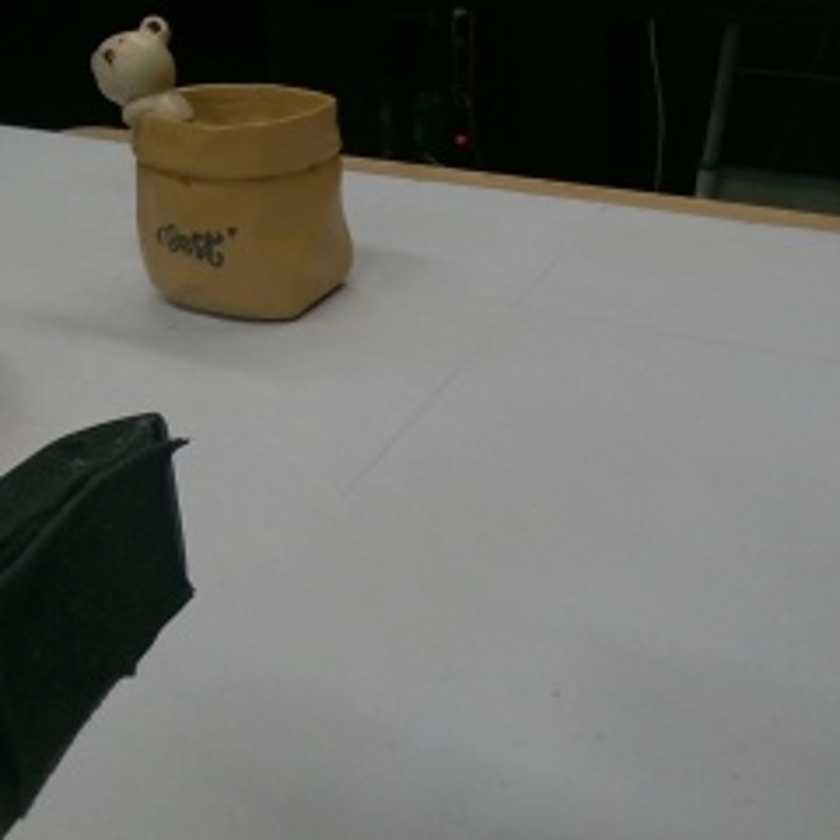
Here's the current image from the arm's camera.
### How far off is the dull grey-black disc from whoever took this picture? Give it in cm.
I don't see a dull grey-black disc.

